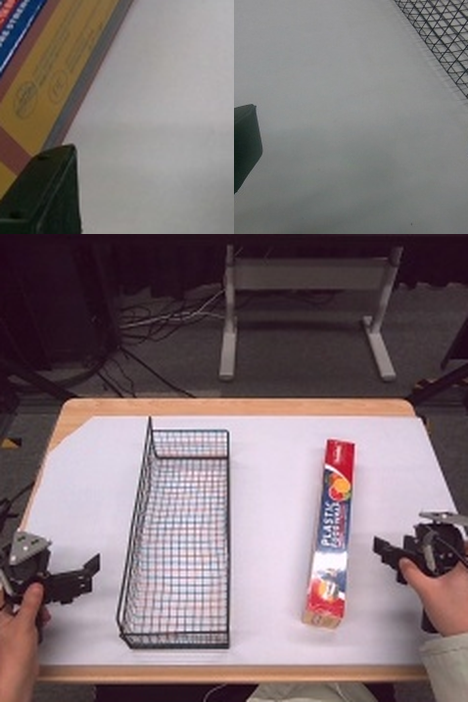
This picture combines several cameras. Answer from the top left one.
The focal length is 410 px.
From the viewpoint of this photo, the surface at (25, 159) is 14.7 cm away.
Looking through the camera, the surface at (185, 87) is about 17.9 cm away.
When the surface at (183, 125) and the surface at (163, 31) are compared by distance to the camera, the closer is the surface at (183, 125).
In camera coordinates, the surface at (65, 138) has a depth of 17.9 cm.
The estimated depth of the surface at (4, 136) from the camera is 14.1 cm.
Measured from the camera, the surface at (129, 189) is 16.0 cm away.
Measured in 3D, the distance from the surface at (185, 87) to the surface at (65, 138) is 5.7 cm.
